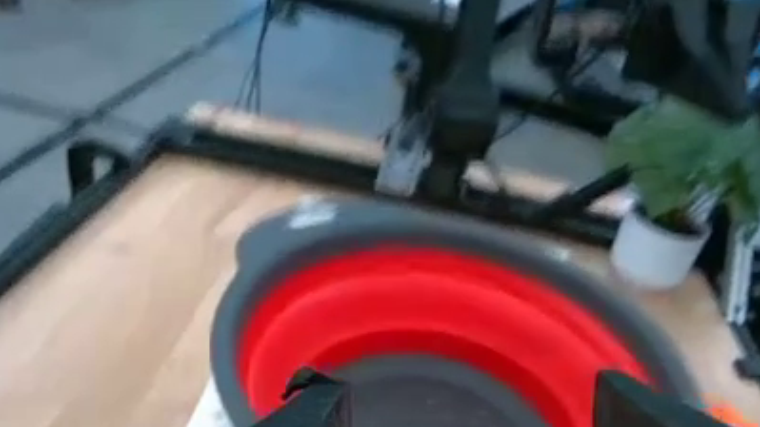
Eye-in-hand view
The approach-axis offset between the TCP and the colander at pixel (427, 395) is 0.200 metres.
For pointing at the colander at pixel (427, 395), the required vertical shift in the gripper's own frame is down.
